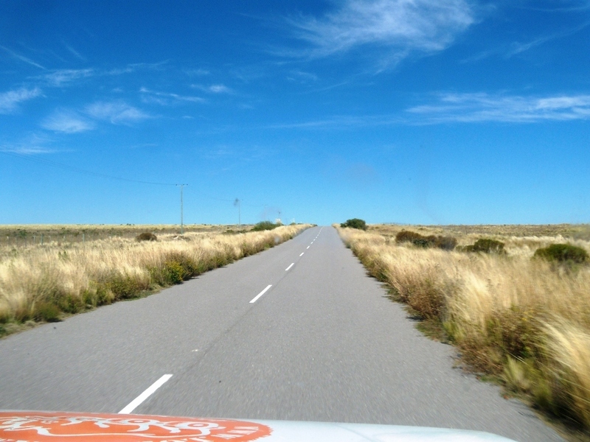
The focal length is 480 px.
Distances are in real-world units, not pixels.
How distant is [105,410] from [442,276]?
26.4ft

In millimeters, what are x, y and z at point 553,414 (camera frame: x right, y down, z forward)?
(2622, 1964, 4844)

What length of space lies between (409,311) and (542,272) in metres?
3.03

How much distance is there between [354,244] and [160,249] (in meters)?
20.6

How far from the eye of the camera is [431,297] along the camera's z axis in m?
10.7

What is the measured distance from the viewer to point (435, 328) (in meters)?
9.34

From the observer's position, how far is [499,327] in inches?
272

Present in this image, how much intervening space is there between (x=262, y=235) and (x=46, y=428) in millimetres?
45012

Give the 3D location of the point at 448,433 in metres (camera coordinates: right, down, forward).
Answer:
(1.16, 1.60, 3.59)

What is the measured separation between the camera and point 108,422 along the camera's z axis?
12.0 feet

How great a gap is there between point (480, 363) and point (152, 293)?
10.5 metres

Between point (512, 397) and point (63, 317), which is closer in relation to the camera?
point (512, 397)

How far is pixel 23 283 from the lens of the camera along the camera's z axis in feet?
35.2

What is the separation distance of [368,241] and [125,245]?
17.6 meters

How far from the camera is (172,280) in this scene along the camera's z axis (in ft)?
56.1

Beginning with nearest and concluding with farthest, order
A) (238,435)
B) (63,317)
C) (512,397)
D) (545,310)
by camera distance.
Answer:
(238,435), (512,397), (545,310), (63,317)

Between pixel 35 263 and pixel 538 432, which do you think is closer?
pixel 538 432

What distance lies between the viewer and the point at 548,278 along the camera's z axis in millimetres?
8523

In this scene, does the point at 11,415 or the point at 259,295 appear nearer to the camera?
the point at 11,415

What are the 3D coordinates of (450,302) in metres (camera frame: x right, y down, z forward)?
(2.88, 1.51, 8.84)

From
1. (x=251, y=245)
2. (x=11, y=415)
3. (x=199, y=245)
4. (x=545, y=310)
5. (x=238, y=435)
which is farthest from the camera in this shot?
(x=251, y=245)

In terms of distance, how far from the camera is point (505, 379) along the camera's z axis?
5867 millimetres

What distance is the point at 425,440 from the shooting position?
3.34 metres
